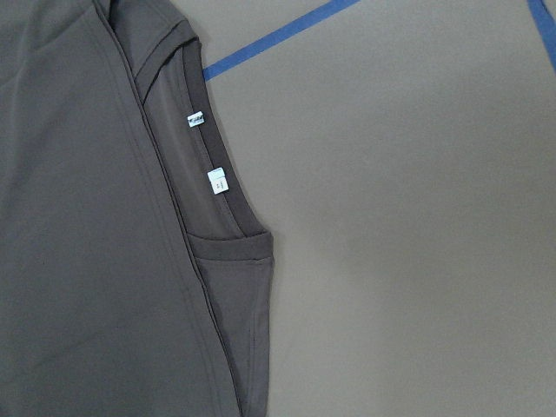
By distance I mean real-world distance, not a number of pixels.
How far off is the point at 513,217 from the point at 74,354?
38.5 cm

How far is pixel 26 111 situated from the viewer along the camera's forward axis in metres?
0.39

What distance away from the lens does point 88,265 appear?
0.37 metres

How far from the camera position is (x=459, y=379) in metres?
0.27

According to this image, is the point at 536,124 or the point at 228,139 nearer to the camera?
the point at 536,124

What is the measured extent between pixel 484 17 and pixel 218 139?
203 mm

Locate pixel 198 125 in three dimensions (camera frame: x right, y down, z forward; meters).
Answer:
(-0.066, -0.066, 0.327)

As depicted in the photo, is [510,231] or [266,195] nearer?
[510,231]

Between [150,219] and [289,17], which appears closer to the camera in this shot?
[289,17]

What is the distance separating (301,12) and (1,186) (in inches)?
13.27

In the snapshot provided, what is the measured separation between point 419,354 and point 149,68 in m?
0.31

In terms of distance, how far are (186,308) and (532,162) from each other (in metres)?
0.27

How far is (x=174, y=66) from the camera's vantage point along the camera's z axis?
33.3 centimetres

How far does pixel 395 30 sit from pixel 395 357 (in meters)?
0.23

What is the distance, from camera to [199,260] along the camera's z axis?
330mm

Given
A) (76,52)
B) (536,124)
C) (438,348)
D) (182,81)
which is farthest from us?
(76,52)

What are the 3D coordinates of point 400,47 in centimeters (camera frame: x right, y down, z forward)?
(8.3, -10.9, 27.4)

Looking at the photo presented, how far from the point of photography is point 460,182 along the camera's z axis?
264 millimetres

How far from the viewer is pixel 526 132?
0.823ft

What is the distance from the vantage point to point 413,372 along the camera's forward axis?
0.28 m

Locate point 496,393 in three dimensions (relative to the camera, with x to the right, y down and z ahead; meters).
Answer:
(0.141, 0.122, 0.260)

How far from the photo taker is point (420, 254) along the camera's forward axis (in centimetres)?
27.3

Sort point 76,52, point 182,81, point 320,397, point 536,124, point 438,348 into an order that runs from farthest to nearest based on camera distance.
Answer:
point 76,52 → point 182,81 → point 320,397 → point 438,348 → point 536,124
